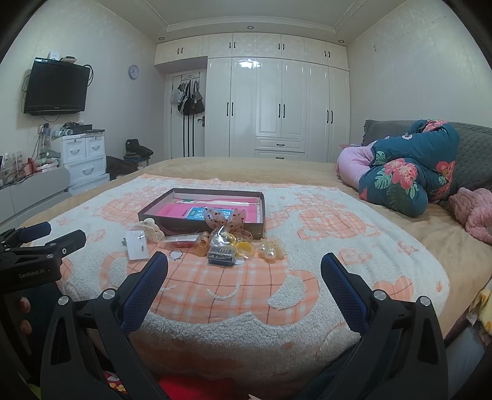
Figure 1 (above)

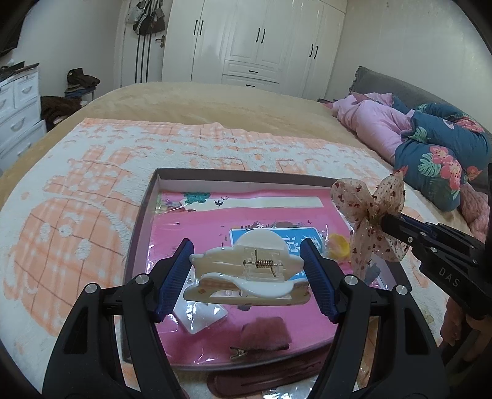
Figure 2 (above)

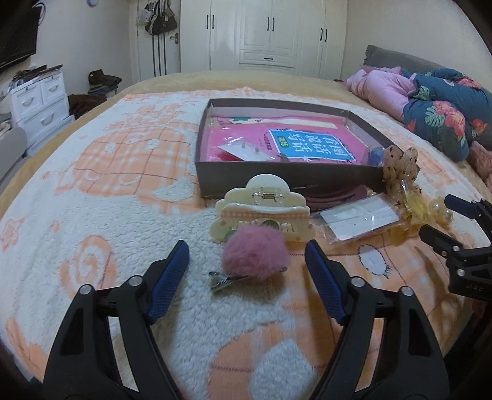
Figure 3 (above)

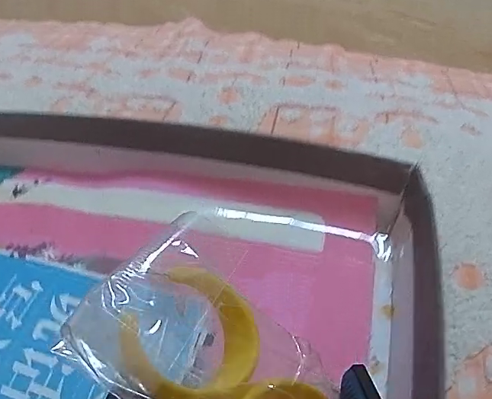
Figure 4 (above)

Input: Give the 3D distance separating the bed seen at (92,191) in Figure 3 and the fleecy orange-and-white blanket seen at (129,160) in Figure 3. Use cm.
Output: 6.9
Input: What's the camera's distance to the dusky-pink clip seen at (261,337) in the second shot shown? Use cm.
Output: 11.2
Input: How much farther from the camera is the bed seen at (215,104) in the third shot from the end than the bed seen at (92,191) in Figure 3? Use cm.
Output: 54.4
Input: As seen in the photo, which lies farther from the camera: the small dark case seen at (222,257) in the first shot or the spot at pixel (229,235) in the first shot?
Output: spot at pixel (229,235) in the first shot
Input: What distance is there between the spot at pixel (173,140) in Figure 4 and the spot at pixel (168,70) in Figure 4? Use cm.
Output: 16.4
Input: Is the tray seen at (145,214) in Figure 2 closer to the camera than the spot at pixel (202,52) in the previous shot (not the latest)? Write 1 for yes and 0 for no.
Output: 1
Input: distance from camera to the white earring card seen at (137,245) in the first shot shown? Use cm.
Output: 30.4
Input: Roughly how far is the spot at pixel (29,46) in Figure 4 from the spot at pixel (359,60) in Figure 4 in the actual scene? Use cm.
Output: 34.5
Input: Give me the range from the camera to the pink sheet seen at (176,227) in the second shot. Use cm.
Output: 21.2
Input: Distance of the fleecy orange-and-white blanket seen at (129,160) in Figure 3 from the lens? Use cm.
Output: 21.5
